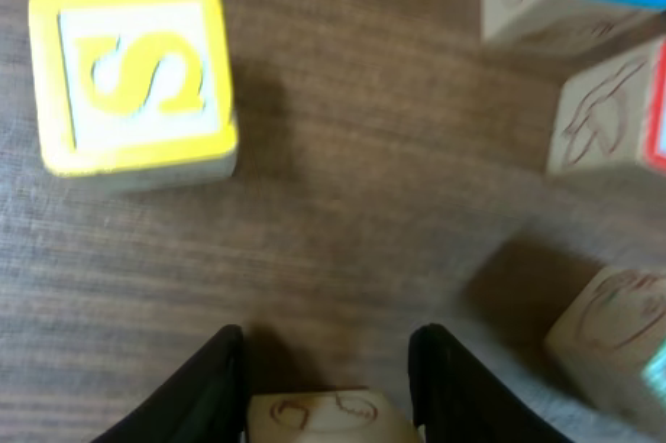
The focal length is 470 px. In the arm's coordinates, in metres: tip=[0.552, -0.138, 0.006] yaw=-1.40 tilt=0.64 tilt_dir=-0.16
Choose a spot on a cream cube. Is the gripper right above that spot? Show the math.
Cream cube: at (659, 110)
Going straight down, the gripper lands at: (319, 337)
Gap right in the image ≈ 0.066 m
Gap up in the image ≈ 0.049 m
Image right, in the arm's axes = (cos(yaw), sin(yaw)) = (cos(-1.40), sin(-1.40)) = (0.170, -0.985)
Image up, in the arm's axes = (-sin(yaw), cos(yaw)) = (0.985, 0.170)
Move = gap right * image right + gap up * image up = 0.066 * (0.170, -0.985) + 0.049 * (0.985, 0.170) = (0.059, -0.057) m
Goal = tip + move = (0.552, -0.138) + (0.059, -0.057) = (0.611, -0.195) m
Distance to move = sqrt(0.059^2 + (-0.057)^2) = 0.082 m
Lined up (within 0.02 m)? 0.082 >= 0.02, so no
